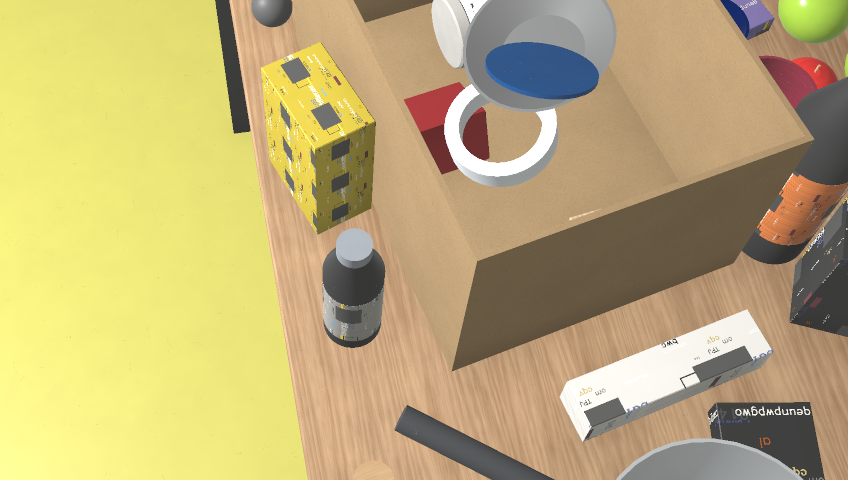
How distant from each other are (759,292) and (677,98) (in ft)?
0.662

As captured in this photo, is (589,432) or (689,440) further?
(589,432)

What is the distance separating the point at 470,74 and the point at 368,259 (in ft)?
0.720

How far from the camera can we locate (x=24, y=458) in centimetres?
187.1

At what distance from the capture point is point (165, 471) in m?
1.876

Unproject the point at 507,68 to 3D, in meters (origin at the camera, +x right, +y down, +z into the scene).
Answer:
(0.072, -0.148, 1.011)

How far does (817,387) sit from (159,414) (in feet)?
3.820

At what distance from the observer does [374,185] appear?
1110 mm

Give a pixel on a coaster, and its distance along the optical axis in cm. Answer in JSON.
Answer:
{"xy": [542, 70], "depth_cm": 101.5}

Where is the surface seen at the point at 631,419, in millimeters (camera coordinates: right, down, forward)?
(185, 160, 1046)

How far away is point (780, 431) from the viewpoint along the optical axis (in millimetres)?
1031

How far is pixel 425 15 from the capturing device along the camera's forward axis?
125.3 centimetres

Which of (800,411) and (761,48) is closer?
(800,411)

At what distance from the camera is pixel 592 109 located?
1210mm

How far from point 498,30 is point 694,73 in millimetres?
184

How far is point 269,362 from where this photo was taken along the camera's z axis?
1975 mm

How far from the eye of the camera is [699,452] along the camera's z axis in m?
0.949

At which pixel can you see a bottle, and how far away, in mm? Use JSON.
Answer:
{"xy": [353, 290], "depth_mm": 973}
